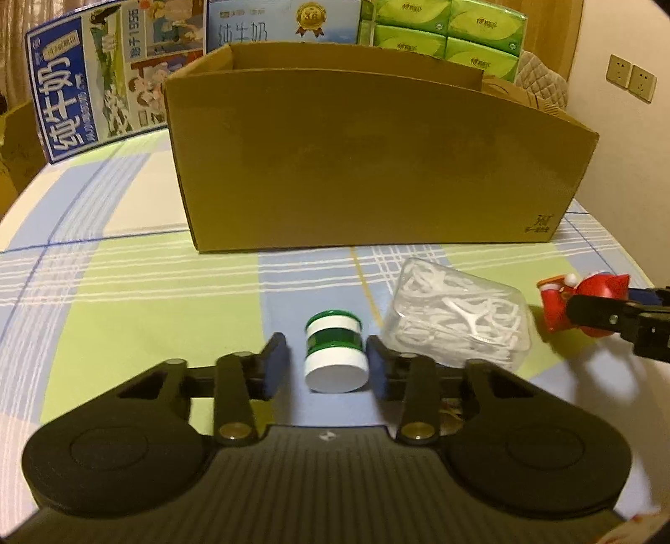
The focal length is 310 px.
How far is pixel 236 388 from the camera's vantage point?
7.9cm

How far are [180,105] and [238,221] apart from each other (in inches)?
3.47

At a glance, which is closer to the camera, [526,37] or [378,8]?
[378,8]

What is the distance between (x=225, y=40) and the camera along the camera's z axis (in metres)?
0.392

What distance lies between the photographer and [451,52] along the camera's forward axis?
409 mm

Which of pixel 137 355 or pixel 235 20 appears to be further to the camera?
pixel 235 20

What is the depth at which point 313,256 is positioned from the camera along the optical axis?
0.741ft

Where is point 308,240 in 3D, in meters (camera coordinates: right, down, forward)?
(-0.013, -0.018, 0.223)

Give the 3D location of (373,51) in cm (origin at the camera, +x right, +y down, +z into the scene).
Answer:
(5.4, -24.8, 29.7)

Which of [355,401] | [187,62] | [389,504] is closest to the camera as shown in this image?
[389,504]

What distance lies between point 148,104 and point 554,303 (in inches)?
20.59

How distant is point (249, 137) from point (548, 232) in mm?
280

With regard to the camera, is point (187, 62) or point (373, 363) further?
point (187, 62)

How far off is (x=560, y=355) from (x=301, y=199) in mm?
212

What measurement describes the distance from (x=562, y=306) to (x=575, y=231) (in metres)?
0.208

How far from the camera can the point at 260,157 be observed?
17.2 centimetres

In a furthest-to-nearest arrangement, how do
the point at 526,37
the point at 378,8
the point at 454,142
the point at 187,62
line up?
the point at 526,37 → the point at 378,8 → the point at 187,62 → the point at 454,142

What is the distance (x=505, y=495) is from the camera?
37 mm

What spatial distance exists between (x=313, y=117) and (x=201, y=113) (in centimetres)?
6.2

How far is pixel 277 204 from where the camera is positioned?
197 millimetres

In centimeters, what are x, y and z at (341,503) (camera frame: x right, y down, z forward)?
(0.3, 4.1, 4.2)

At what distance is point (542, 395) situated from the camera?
0.064m

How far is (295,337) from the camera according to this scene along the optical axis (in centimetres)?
17.5
